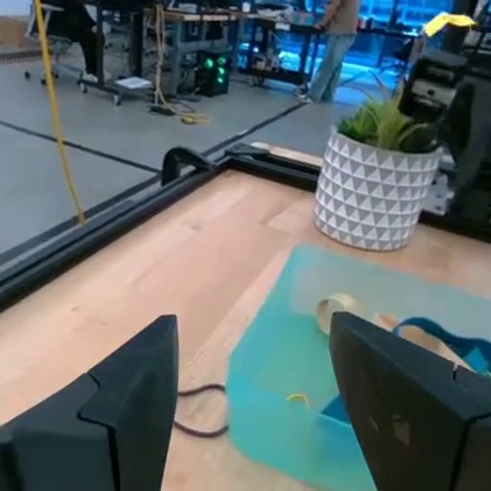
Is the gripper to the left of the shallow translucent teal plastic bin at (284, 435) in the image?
yes
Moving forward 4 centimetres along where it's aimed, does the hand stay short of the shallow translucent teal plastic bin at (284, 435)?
yes
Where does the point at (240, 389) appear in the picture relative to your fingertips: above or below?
below
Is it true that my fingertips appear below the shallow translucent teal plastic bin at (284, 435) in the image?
no
